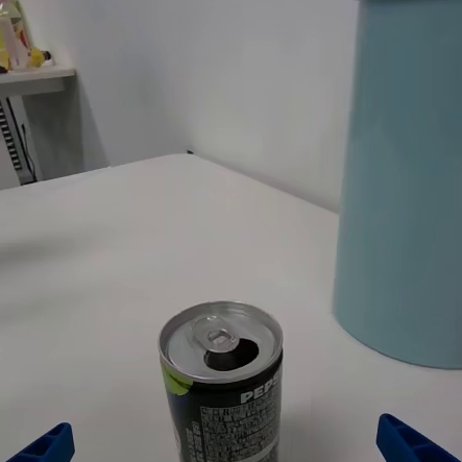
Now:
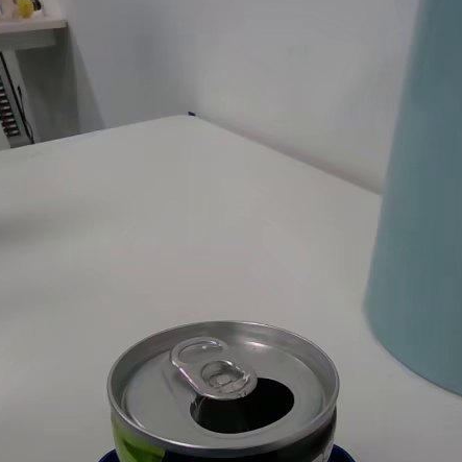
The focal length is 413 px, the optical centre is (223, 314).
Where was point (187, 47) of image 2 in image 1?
[185, 96]
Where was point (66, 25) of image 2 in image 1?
[74, 73]
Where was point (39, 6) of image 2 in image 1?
[49, 57]
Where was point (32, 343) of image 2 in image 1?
[69, 336]
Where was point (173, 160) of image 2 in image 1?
[175, 192]
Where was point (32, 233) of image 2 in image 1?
[59, 253]
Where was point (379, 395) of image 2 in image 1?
[341, 366]
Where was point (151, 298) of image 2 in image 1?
[163, 301]
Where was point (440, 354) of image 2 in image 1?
[385, 332]
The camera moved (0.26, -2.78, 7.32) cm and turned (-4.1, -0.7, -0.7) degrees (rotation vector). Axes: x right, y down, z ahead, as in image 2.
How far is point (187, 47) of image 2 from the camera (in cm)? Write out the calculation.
Same point in image 1: (185, 96)
Lens distortion: too large to triangulate
Depth by eye ≈ 67.7 cm
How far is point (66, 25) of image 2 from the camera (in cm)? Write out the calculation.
Same point in image 1: (74, 73)
Lens distortion: too large to triangulate
Depth by eye ≈ 121.4 cm
